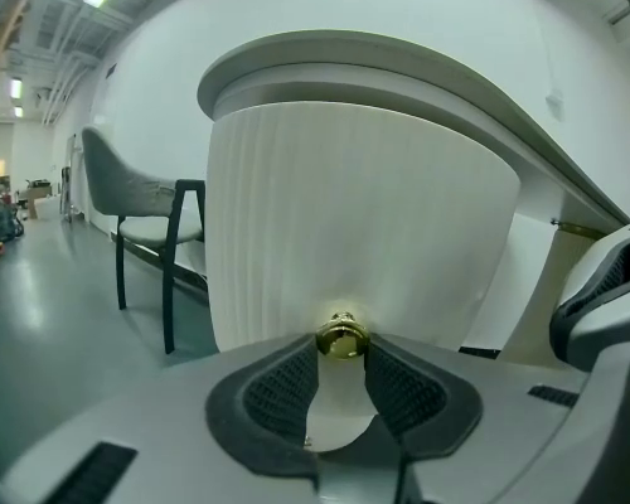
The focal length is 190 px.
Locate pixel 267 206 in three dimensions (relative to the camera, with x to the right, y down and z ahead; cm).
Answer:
(-2.7, -2.5, 10.4)

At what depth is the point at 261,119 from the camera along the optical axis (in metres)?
0.10

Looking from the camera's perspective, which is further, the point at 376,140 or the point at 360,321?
the point at 360,321

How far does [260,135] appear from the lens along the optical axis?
0.10 m

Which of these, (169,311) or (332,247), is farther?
(169,311)

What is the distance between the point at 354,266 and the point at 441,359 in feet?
0.20

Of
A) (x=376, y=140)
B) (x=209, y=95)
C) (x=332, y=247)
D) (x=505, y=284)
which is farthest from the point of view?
(x=505, y=284)

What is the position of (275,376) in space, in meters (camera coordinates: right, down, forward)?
(-0.016, 0.048, 0.067)

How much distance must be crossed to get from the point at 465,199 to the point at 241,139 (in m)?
0.14

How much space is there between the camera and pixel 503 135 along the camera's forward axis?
0.316ft

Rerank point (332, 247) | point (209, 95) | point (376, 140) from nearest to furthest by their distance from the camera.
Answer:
point (376, 140) → point (332, 247) → point (209, 95)

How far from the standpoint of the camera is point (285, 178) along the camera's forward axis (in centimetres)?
9.7

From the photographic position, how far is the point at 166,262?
0.60 meters

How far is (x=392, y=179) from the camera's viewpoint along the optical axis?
8.4 centimetres

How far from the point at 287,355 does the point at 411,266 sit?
0.250 feet

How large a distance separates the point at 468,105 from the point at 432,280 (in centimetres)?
13.3

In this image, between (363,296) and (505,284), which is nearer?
(363,296)

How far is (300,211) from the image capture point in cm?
9.8

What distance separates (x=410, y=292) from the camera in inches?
3.92

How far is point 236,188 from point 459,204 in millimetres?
131

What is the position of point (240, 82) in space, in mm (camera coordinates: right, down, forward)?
(-72, -148, 131)

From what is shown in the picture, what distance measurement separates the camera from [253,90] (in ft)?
0.42

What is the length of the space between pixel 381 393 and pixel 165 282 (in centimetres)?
78.2
